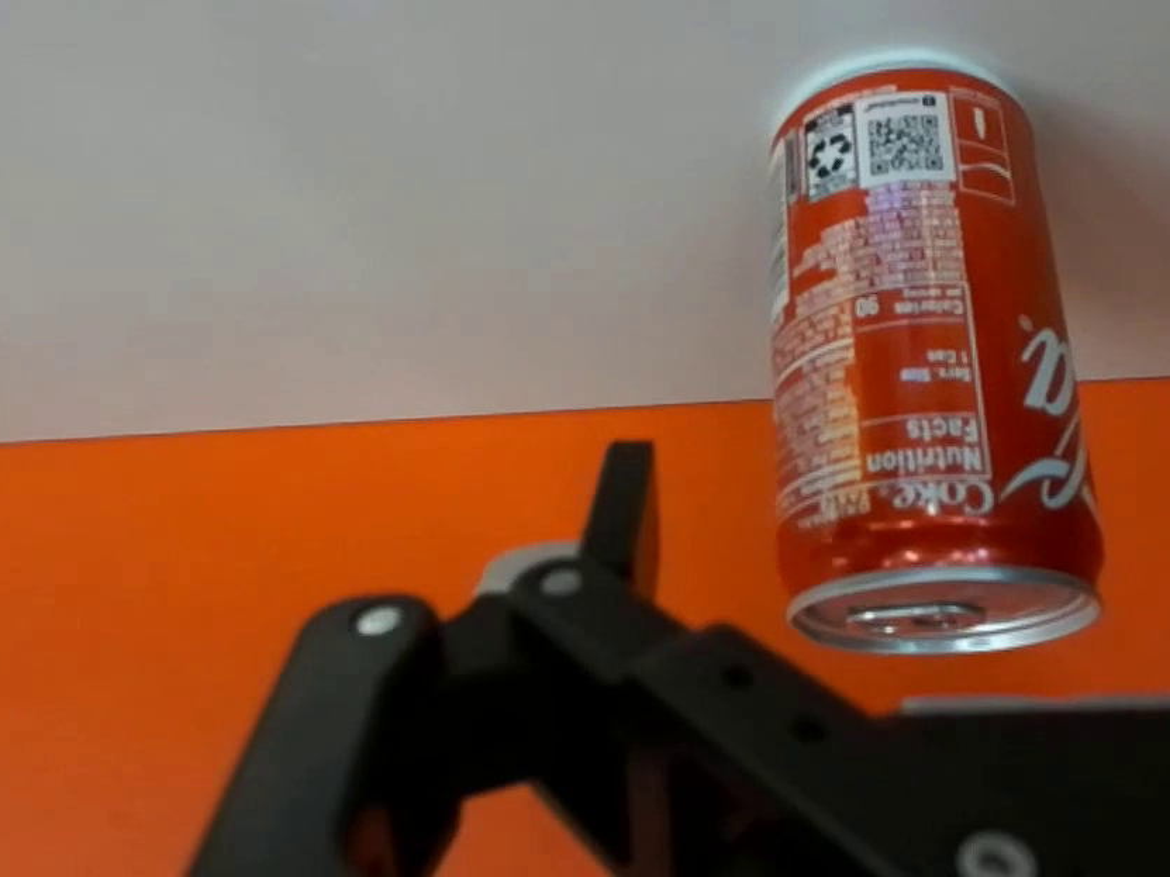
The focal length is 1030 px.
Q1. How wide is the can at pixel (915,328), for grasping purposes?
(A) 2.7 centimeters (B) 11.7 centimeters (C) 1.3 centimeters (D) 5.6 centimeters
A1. D

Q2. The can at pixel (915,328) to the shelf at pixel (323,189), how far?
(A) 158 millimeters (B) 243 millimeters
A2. A

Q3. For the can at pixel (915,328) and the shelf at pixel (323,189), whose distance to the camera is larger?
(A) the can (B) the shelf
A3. B

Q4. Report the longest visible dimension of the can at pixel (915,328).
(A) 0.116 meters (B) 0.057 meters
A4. A

